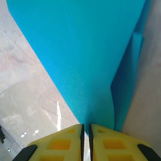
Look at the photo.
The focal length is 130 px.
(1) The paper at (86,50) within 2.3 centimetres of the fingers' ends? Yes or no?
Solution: No.
